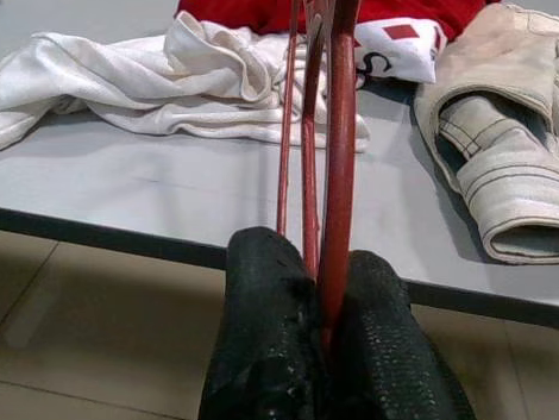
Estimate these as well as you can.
Taking depth into account, what's the distance between the spot at <534, 98> and the spot at <508, 150>? Report lengths in mm. Use a full sentence.

In the real scene, the spot at <534, 98> and the spot at <508, 150> are separated by 71 millimeters, point to point.

Find out if the spot at <6, 413> is farther than 500 millimeters from the camera
Write 1 for yes and 0 for no.

1

what is distance between the spot at <532, 206> and the spot at <232, 130>
Report lengths in mm. Use a full sentence.

The straight-line distance between the spot at <532, 206> and the spot at <232, 130> is 179 millimeters.

Would you say the spot at <532, 206> is behind the spot at <534, 98>, depth-wise, from the camera's view? Write 1 for yes and 0 for no.

0

what depth is the spot at <232, 130> at
Report lengths in mm. Use a full sentence.

The camera's distance to the spot at <232, 130> comes out to 311 millimeters.

Say the depth of the spot at <443, 182>. Report lengths in mm. Use a full sentence.

The z-distance from the camera to the spot at <443, 182> is 295 millimeters.

